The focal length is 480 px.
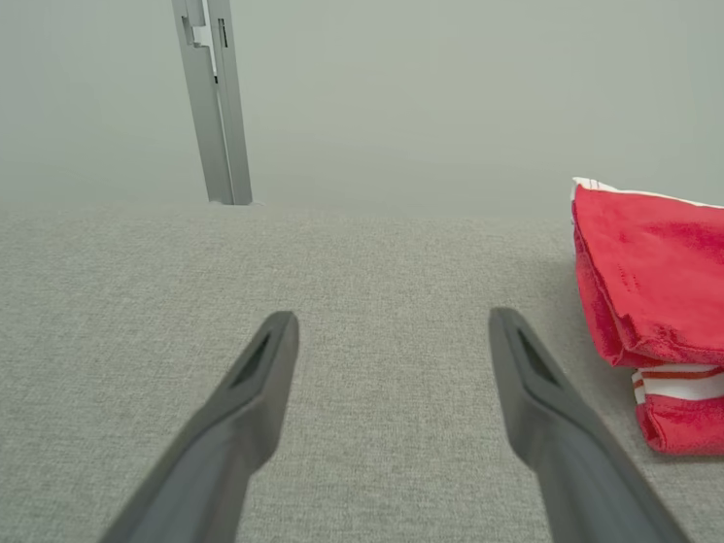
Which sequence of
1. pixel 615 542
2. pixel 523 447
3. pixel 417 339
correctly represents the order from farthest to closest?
pixel 417 339 > pixel 523 447 > pixel 615 542

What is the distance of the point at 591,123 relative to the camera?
26.82 inches

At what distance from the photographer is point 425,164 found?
0.732 meters

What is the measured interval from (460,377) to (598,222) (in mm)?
129

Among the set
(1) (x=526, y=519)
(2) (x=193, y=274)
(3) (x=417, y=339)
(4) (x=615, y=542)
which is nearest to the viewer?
(4) (x=615, y=542)

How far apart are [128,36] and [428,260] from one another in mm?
581

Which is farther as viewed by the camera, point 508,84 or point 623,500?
point 508,84

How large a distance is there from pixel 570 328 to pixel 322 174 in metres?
0.534

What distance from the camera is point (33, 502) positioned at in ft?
0.632

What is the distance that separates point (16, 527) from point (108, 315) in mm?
133

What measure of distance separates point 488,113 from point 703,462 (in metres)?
0.568

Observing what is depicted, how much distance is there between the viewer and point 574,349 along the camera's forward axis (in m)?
0.276

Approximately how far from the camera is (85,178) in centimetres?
79.1

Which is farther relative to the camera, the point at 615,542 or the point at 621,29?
the point at 621,29

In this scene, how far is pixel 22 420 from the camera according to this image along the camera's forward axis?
0.227m

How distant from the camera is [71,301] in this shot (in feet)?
1.002

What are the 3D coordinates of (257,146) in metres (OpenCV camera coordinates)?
(-0.159, -0.190, 0.742)

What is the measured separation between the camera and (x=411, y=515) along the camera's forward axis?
19.1 cm

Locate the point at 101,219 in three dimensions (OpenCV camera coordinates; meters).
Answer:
(-0.227, -0.045, 0.425)

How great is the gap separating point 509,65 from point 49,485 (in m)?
0.673

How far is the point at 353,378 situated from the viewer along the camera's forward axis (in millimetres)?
252

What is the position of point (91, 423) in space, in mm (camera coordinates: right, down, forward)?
(-127, 72, 226)

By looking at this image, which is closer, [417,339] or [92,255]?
[417,339]
